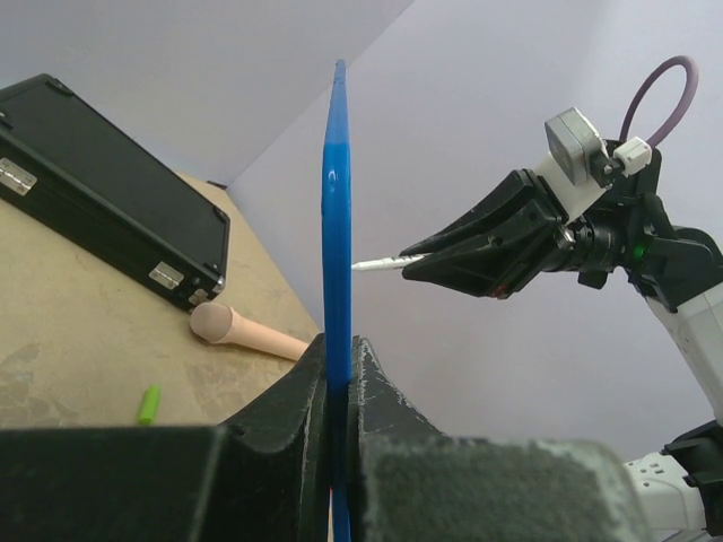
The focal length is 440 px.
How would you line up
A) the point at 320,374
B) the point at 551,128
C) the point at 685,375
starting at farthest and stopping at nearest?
the point at 685,375, the point at 551,128, the point at 320,374

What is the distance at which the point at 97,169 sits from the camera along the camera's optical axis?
48.6 cm

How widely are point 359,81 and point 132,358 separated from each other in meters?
0.730

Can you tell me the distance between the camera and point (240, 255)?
2.591 feet

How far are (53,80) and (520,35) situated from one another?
0.766 metres

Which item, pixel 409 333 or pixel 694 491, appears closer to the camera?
pixel 694 491

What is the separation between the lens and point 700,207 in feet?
2.315

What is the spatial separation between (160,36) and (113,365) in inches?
19.52

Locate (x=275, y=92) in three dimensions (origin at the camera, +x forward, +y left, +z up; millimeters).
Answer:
(865, 185, 360)

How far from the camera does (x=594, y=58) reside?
0.780 meters

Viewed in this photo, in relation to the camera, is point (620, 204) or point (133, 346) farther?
point (133, 346)

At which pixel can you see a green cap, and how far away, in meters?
(148, 403), 0.397 meters

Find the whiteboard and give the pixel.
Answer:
(337, 226)

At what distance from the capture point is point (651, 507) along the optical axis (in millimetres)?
439

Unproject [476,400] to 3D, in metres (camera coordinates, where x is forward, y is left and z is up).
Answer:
(0.792, -0.193, -0.227)

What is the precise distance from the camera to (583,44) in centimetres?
78.8

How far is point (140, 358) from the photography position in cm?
43.5

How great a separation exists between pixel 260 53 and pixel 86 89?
287mm

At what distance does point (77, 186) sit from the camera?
1.444 ft
